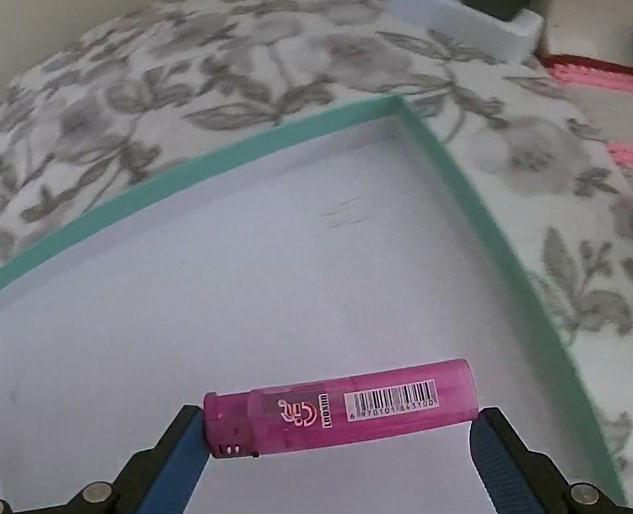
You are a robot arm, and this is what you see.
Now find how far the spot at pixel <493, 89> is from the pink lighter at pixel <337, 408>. 223 millimetres.
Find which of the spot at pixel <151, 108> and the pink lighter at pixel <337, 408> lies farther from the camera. The spot at pixel <151, 108>.
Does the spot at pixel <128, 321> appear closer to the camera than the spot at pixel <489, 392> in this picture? Nope.
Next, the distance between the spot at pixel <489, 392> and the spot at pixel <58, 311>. 221 millimetres.
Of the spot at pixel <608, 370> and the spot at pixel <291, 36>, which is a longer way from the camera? The spot at pixel <291, 36>.
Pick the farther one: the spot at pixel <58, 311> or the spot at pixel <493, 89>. The spot at pixel <493, 89>.
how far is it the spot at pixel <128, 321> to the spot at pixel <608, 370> 228 millimetres.
